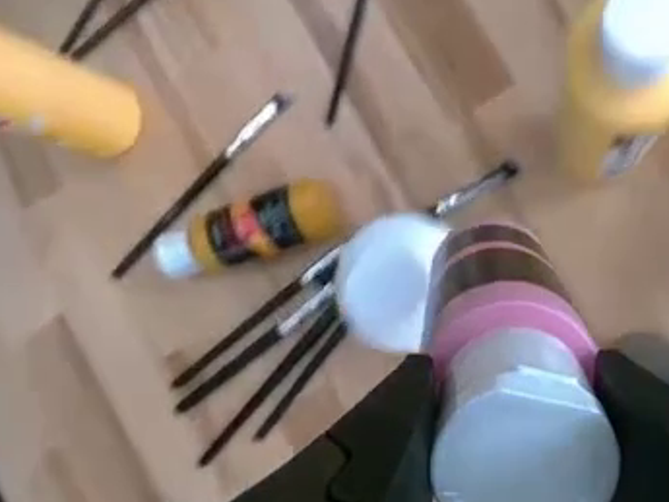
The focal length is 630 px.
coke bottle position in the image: No coke bottle in this image
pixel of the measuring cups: No measuring cups visible
pink bottle pixel: (x=497, y=334)
